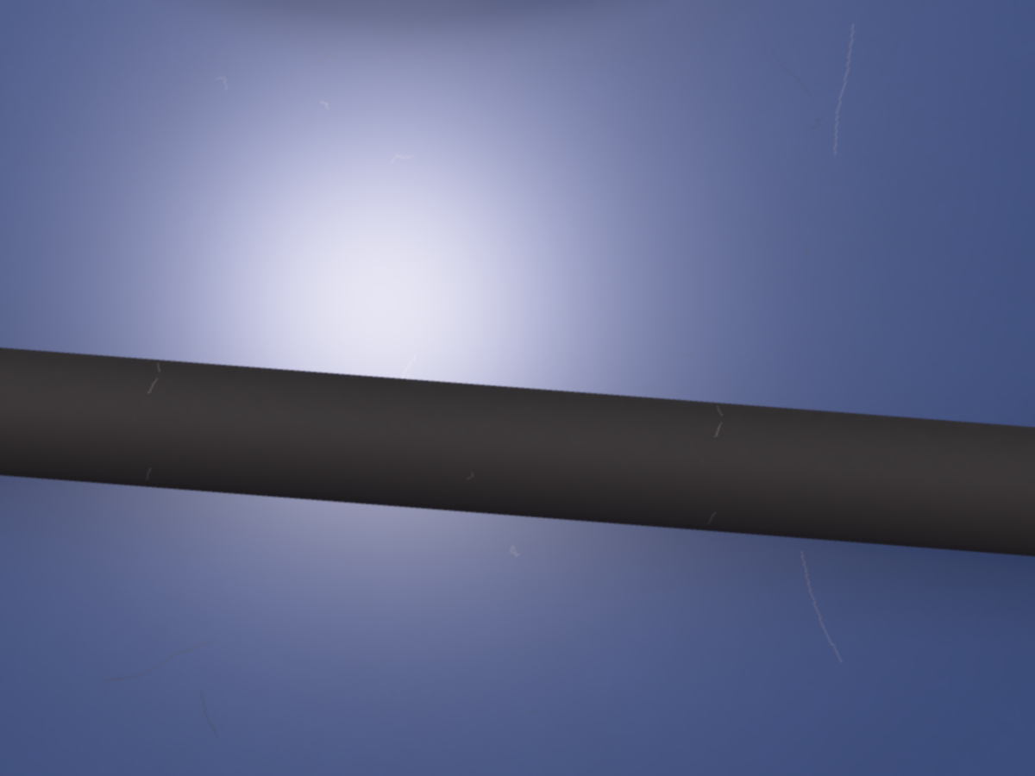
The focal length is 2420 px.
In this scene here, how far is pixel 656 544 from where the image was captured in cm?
48.1

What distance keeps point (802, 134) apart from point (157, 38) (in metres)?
0.132

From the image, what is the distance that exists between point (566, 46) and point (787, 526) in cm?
10.8

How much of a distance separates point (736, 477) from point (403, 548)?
70 millimetres

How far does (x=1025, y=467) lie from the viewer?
0.456 m

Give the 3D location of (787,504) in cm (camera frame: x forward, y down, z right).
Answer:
(45.8, 2.2, 5.1)

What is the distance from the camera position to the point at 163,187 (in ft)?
1.607

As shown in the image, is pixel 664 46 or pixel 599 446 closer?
pixel 599 446

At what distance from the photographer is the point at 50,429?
18.12 inches

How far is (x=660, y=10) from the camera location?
49.1 cm

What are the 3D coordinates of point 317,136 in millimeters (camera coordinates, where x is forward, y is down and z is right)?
(490, -51, -40)

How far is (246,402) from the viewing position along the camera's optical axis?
460 mm

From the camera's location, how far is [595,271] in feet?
1.596

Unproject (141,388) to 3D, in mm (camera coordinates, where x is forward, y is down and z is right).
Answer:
(462, 0, -72)

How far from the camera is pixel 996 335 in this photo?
0.484 m

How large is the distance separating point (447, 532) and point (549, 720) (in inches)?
1.67

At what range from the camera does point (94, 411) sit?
0.460 metres

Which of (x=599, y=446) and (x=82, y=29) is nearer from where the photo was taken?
(x=599, y=446)

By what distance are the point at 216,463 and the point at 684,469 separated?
0.089m
